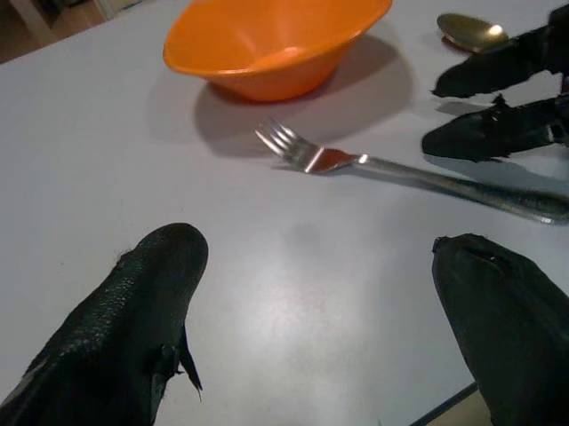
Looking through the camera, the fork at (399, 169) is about 228 millimetres away.
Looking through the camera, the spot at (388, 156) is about 237 millimetres away.
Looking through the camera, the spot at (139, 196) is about 260 millimetres away.
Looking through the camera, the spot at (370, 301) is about 181 millimetres away.
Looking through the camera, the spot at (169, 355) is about 73 millimetres away.
